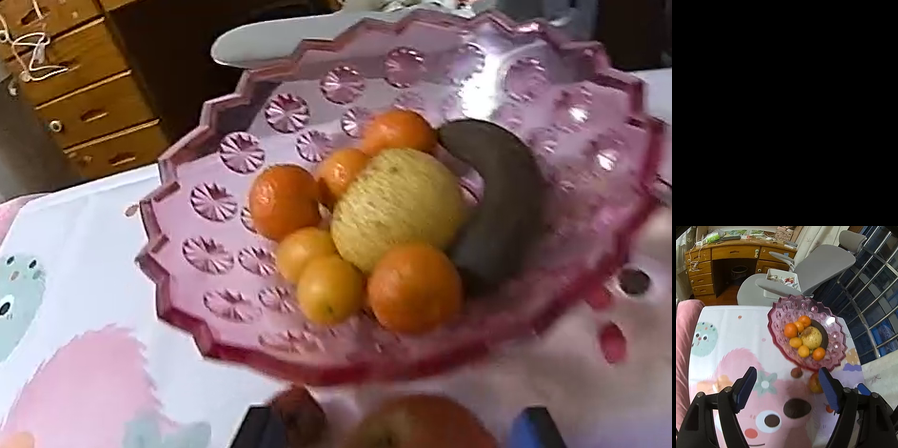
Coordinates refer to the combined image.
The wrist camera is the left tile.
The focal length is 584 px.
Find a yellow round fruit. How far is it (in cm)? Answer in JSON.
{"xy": [395, 209], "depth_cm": 26.3}
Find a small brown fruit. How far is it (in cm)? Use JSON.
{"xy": [300, 419], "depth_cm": 25.3}
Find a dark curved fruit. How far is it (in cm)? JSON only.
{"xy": [500, 205], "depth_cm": 28.2}
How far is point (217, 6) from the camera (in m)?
1.513
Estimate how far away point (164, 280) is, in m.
0.264
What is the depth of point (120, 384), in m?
0.315
